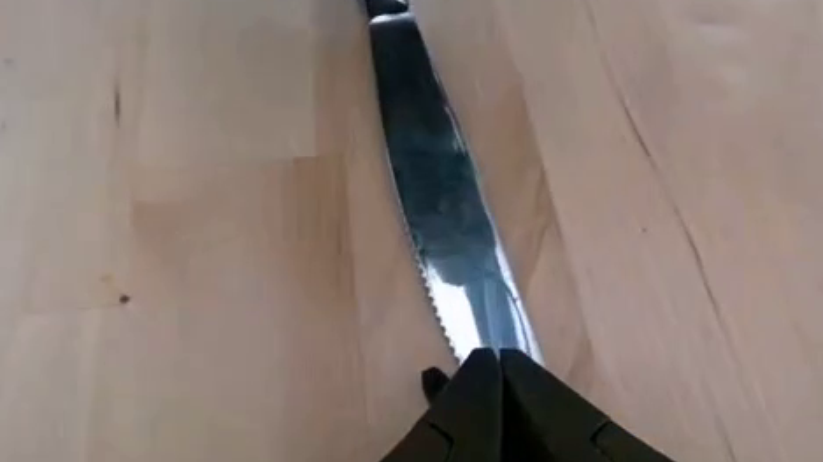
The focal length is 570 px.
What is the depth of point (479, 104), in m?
0.17
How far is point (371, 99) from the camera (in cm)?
16.9
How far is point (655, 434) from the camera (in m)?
0.13
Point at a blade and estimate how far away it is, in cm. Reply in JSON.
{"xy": [451, 231], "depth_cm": 15.0}
